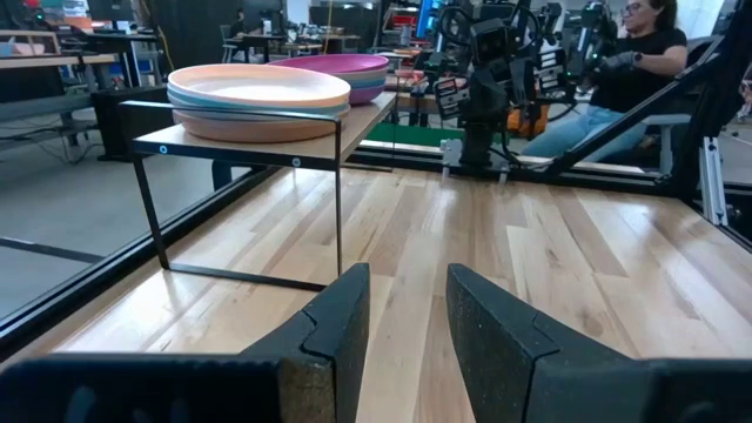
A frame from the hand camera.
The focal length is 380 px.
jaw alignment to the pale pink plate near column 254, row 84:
16cm left; 5cm up
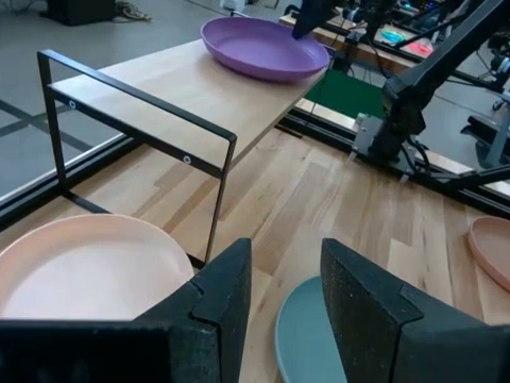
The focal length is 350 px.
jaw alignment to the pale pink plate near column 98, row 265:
18cm left; 14cm down
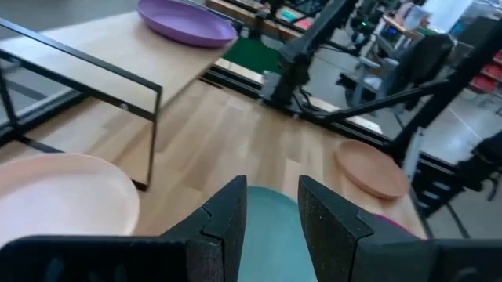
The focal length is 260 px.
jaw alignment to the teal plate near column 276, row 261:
2cm right; 22cm down
